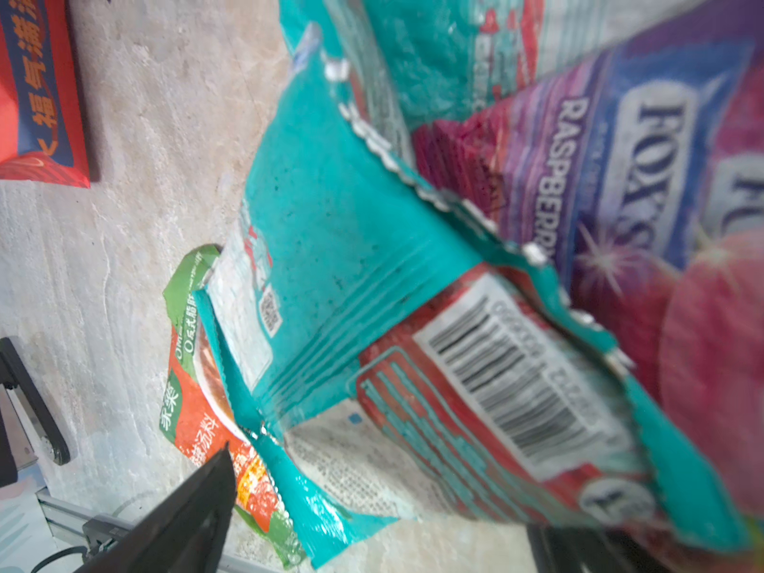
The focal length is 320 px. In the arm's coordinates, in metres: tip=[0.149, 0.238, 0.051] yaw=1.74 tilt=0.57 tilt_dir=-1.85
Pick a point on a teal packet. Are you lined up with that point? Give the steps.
Teal packet: pixel (425, 388)
Spot straight below the gripper: (373, 470)
Offset right in the image ≈ 0.021 m
Offset up in the image ≈ 0.038 m
Image right, in the arm's axes = (cos(yaw), sin(yaw)) = (cos(1.74), sin(1.74)) = (-0.168, 0.986)
Image up, in the arm's axes = (-sin(yaw), cos(yaw)) = (-0.986, -0.168)
Move = offset right × image right + offset up × image up = 0.021 × (-0.168, 0.986) + 0.038 × (-0.986, -0.168) = (-0.041, 0.014) m
Goal = tip + move = (0.149, 0.238) + (-0.041, 0.014) = (0.108, 0.252) m
Distance to move = √((-0.041)² + 0.014²) = 0.043 m
Lined up (within 0.02 m)? 0.043 ≥ 0.02, so no
